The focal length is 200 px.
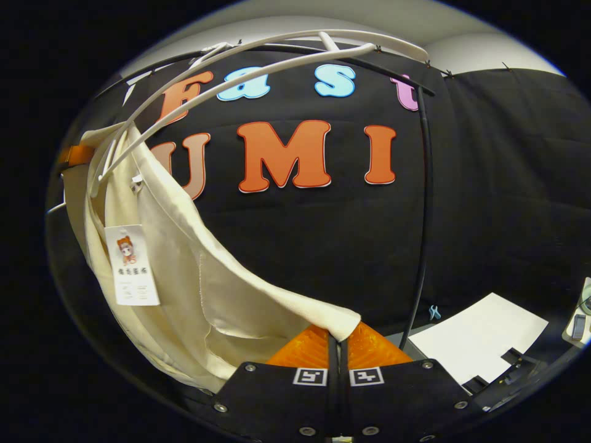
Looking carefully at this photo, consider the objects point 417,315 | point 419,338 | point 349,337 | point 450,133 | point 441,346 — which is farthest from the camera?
point 417,315

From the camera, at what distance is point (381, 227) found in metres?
0.855

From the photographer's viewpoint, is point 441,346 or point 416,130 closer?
point 441,346

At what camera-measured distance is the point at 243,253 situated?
0.847 metres

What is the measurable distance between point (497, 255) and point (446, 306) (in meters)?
0.595

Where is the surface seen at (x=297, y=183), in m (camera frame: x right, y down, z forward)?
(0.005, -0.174, 0.786)

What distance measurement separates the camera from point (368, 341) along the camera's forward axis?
0.296 ft

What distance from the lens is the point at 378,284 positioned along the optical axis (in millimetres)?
929

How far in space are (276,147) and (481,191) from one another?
1146mm

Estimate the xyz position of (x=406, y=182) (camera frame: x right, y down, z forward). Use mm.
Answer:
(520, -219, 811)

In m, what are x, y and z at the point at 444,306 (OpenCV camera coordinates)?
(1.038, 0.710, 0.991)

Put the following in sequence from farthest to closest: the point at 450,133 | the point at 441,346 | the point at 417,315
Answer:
the point at 417,315 → the point at 450,133 → the point at 441,346

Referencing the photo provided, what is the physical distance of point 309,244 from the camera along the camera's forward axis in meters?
0.854

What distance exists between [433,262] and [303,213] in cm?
83.5

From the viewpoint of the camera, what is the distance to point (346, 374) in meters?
0.063

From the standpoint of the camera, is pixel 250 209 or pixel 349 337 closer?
pixel 349 337

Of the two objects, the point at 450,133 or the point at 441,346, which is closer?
the point at 441,346

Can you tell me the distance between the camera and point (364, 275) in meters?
0.909

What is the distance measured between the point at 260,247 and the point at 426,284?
100.1 cm

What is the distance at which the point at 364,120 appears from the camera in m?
0.727

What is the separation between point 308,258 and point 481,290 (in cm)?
125.8

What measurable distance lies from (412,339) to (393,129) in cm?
99.3

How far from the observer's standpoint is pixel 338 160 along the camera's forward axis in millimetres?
770
